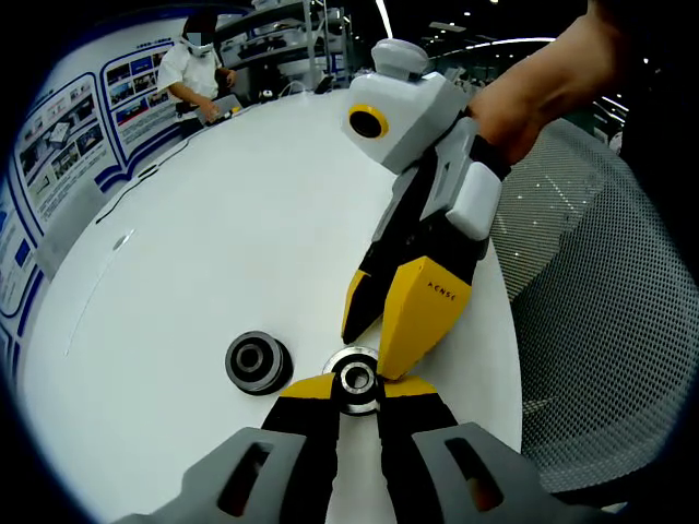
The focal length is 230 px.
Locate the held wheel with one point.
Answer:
(358, 379)

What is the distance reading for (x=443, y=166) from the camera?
0.322ft

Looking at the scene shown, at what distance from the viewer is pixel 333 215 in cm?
24.7

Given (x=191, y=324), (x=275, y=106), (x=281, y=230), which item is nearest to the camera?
(x=191, y=324)

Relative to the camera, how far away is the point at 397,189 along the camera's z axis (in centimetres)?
16.9

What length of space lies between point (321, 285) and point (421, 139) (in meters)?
0.132

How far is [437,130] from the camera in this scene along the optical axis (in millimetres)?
107

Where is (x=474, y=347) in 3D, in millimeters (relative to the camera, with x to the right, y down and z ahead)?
(87, 58, 144)

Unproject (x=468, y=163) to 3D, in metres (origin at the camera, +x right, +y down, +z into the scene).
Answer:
(0.049, -0.044, 0.083)

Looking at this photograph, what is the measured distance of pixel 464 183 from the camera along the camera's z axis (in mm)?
81

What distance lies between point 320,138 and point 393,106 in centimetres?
38.9

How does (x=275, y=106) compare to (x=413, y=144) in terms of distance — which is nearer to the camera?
(x=413, y=144)

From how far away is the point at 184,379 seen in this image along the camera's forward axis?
132 millimetres

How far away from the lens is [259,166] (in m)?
0.362

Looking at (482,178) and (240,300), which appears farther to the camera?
(240,300)

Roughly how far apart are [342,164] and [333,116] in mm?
374

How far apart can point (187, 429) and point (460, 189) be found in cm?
22.6

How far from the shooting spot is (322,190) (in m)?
0.283
